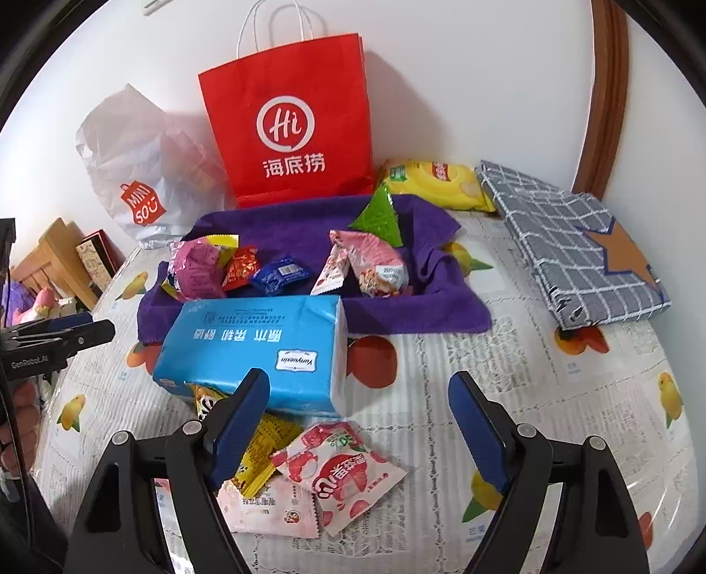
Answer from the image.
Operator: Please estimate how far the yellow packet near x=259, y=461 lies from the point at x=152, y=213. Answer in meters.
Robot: roughly 0.434 m
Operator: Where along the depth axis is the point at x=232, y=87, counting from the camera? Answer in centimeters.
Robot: Roughly 27.3 cm from the viewpoint.
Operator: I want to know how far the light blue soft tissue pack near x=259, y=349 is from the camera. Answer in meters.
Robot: Roughly 0.179 m.
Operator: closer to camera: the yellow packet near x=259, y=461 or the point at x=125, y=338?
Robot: The yellow packet near x=259, y=461 is nearer.
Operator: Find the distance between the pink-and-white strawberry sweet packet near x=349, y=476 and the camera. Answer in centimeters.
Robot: I'd estimate 14.9 cm.
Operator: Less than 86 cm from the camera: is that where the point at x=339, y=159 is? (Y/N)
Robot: Y
